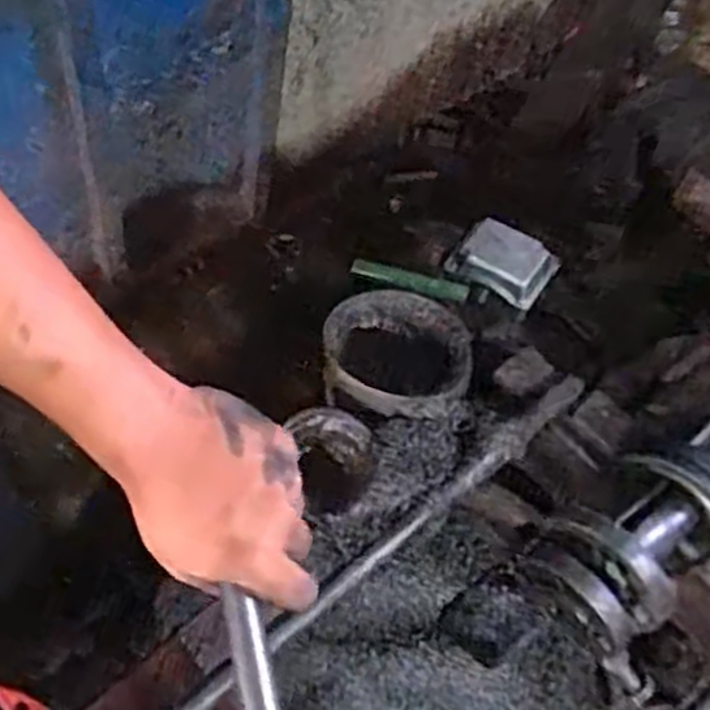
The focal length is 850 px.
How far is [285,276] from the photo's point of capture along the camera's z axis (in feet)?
5.286

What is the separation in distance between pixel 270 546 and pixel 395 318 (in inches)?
15.79

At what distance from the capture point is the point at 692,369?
2.324ft

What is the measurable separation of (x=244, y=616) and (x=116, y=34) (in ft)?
2.653

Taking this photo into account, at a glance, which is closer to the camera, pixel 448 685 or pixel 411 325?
pixel 411 325

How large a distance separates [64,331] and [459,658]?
0.834 m

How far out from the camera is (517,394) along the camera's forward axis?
73.9 cm

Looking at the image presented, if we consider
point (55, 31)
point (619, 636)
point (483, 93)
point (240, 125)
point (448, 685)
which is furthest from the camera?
point (483, 93)

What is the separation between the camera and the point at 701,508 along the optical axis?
25.30 inches

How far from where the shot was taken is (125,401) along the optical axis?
0.393 meters

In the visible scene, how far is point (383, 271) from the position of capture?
33.26 inches

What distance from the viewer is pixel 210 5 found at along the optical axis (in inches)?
41.00

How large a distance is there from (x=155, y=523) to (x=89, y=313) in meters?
0.109

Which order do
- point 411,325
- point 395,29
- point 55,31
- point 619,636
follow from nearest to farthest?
point 619,636
point 411,325
point 55,31
point 395,29

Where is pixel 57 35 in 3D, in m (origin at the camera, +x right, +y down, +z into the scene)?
(-0.351, -0.379, 0.934)

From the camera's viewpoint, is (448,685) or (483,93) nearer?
(448,685)

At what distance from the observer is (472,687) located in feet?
3.515

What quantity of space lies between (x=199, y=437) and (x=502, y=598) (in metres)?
0.435

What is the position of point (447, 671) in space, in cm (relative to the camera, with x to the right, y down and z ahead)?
(9.5, 36.0, 107.1)

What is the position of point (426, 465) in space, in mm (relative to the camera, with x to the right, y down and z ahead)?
(48, 81, 685)

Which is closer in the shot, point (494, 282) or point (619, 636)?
point (619, 636)

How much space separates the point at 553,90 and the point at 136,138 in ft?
2.834

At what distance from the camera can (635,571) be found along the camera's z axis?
1.973ft
